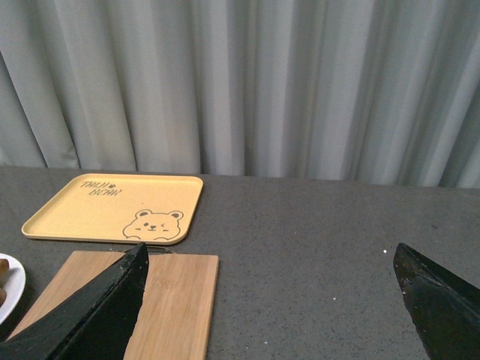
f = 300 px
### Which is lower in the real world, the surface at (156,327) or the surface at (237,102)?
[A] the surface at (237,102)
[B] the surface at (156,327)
B

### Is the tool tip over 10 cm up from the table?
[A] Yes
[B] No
A

